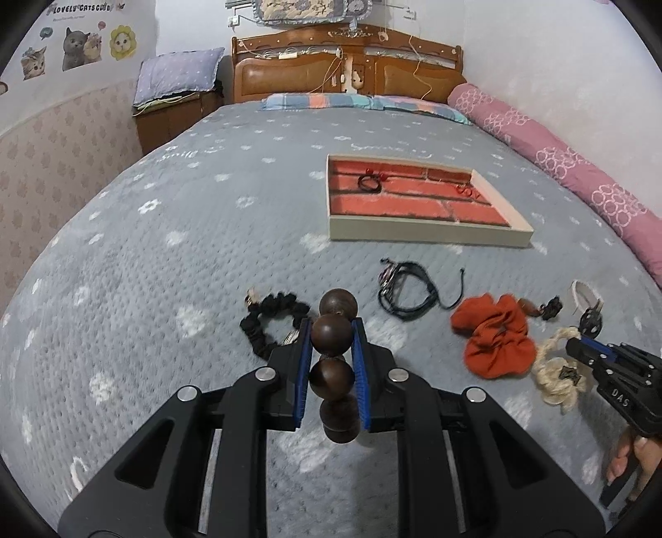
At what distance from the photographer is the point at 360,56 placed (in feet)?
4.616

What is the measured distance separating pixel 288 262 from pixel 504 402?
0.273 m

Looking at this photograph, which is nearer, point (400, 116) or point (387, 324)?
point (387, 324)

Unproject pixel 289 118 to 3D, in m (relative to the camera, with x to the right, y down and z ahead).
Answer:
(-0.183, -0.633, 0.983)

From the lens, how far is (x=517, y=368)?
0.560 ft

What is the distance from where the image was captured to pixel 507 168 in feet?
2.168

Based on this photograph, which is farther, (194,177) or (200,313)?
(194,177)

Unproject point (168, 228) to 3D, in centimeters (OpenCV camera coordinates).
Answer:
(-25.2, -5.5, 33.7)

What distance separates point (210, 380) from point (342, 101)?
4.944 ft

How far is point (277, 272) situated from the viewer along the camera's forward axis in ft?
0.919

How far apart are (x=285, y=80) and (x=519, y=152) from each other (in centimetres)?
153.1

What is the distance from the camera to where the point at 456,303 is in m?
0.250

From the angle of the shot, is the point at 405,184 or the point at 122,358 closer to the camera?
the point at 122,358

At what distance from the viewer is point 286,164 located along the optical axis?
53.6cm

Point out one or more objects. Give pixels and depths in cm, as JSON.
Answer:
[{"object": "black scrunchie", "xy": [272, 320], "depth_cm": 23.4}]

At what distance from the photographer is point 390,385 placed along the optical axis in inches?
2.79

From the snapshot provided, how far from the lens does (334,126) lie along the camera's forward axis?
0.866m

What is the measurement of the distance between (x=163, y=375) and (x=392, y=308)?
0.226 m
